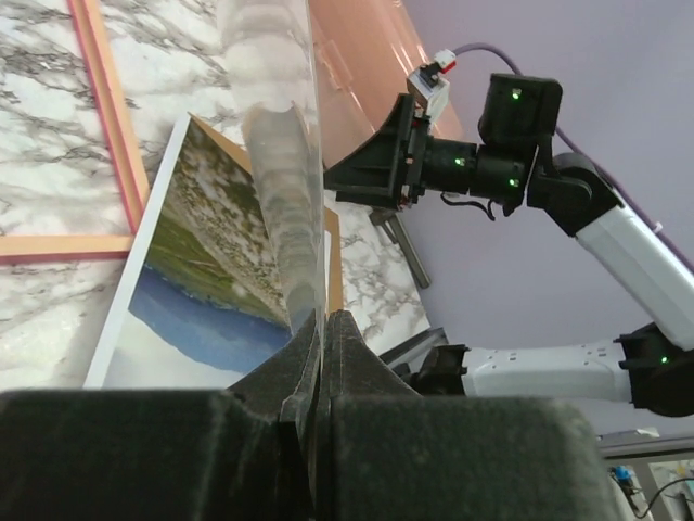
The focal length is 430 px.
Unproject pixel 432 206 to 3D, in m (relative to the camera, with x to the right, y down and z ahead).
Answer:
(0.178, -0.128, 0.922)

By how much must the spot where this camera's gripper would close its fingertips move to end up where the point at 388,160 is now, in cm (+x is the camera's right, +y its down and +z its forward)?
(4.6, -12.7, 28.5)

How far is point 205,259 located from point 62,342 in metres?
0.165

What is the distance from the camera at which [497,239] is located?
86.3cm

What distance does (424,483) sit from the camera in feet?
0.097

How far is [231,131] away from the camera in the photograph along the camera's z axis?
595mm

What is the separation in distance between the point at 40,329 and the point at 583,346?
1.877 feet

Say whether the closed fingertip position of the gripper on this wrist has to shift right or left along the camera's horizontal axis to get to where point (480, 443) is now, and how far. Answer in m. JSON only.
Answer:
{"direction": "right", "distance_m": 0.016}

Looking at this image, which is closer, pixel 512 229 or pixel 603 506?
pixel 603 506

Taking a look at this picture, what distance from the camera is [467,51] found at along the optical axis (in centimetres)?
84.8

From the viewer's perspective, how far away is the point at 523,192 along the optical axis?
1.423 ft

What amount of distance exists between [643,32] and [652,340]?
53.5cm

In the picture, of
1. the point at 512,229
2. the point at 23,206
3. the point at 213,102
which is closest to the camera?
the point at 23,206

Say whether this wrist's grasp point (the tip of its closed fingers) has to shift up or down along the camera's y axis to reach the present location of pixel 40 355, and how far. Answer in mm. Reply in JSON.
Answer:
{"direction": "down", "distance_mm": 50}

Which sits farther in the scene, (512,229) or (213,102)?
(512,229)

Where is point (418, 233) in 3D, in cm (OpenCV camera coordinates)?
(15.1, -7.0, 94.3)

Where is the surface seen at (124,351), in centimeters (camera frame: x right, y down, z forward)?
(-19.3, 7.3, 36.1)

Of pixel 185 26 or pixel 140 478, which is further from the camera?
pixel 185 26

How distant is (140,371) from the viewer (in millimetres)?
371

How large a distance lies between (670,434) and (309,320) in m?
0.853

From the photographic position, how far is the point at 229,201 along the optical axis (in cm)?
53.3

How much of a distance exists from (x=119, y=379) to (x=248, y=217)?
0.864ft

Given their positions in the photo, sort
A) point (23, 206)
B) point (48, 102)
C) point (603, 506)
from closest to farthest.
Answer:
point (603, 506), point (23, 206), point (48, 102)

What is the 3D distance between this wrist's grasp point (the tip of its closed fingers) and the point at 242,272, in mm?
385

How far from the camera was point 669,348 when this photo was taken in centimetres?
45.8

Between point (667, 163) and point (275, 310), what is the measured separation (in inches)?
26.61

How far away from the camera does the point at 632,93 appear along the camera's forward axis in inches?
27.96
